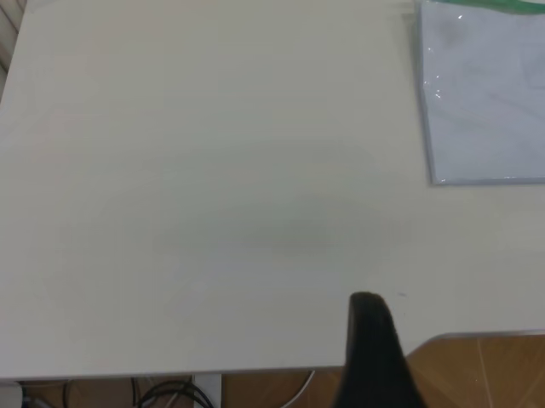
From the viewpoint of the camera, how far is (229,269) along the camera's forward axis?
491mm

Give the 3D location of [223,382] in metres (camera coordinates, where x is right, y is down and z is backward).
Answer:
(-0.130, 0.409, -1.244)

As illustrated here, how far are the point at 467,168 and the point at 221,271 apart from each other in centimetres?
26.6

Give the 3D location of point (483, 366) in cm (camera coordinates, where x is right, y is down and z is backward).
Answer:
(49.2, 37.7, -126.5)

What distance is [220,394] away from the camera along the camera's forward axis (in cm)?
121.4

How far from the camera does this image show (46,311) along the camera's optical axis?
479 millimetres

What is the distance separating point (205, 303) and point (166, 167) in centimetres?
15.2

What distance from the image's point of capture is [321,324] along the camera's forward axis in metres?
0.466

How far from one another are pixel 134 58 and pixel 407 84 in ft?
1.017

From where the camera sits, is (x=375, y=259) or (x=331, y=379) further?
(x=331, y=379)

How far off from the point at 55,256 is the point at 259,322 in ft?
0.676

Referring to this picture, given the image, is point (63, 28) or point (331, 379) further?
point (331, 379)

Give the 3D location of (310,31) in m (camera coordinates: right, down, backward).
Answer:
(0.037, -0.209, -0.613)

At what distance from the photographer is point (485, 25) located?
23.53 inches

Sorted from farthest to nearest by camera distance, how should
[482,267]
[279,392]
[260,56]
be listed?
1. [279,392]
2. [260,56]
3. [482,267]

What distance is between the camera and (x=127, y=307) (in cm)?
47.8

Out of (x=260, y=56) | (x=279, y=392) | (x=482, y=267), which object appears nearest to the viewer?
(x=482, y=267)

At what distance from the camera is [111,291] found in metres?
0.484

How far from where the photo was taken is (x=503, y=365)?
126.4cm

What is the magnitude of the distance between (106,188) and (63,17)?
0.820 feet

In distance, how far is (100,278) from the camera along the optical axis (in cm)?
49.0

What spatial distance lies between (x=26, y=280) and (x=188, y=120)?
22.6cm

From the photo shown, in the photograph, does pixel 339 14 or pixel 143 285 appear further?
pixel 339 14
